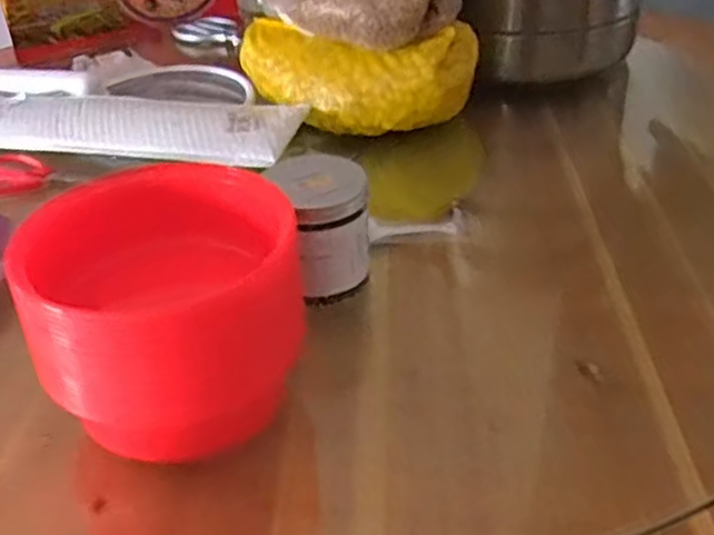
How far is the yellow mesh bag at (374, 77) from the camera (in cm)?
86.7
